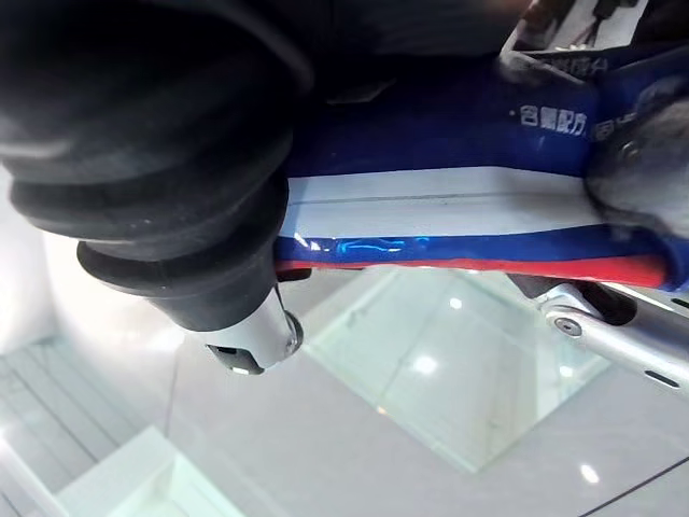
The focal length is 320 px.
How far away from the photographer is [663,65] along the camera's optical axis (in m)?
0.07

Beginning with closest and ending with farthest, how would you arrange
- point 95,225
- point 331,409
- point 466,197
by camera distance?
point 95,225
point 466,197
point 331,409

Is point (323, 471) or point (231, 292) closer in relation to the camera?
point (231, 292)

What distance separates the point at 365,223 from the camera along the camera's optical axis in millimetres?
74

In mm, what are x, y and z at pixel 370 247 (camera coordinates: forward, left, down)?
(79, -8, -6)

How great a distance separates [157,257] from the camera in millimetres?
62

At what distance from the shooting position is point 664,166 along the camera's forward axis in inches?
2.80

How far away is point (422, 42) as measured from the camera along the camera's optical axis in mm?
62

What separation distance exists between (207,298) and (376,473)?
976 millimetres

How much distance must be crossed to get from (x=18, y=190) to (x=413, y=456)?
945mm

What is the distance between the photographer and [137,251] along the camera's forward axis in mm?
60

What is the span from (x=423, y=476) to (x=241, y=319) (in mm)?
923

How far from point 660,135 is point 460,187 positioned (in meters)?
0.05

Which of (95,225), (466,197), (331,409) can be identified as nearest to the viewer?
(95,225)

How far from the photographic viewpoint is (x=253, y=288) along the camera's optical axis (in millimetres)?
77

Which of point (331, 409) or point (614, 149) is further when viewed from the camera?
point (331, 409)

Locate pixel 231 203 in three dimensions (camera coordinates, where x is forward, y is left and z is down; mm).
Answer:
(61, 20, -13)

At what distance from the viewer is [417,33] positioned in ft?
0.20

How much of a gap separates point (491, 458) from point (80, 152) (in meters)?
0.91

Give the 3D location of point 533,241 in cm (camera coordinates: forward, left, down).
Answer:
(7.9, -4.8, -0.7)

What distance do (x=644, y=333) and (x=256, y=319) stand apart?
0.14 meters

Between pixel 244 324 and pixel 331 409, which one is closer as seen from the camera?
pixel 244 324

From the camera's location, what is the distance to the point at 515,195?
7.6 centimetres
